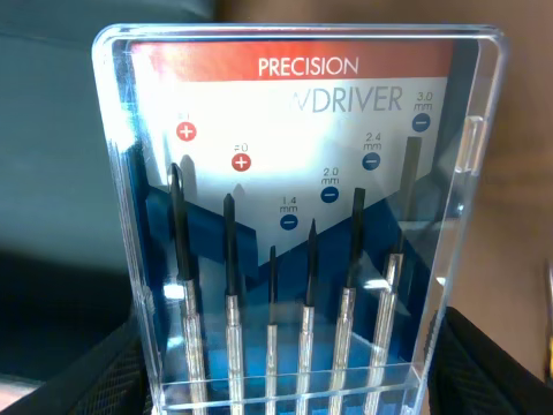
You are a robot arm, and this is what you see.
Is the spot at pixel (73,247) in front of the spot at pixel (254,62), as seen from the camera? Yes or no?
no
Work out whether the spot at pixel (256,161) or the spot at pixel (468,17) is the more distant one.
the spot at pixel (468,17)
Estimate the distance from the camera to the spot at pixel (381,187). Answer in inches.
3.1 inches
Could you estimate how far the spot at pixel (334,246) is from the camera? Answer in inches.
3.2 inches
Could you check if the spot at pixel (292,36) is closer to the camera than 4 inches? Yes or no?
yes
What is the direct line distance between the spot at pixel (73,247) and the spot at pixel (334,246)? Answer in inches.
8.5 inches
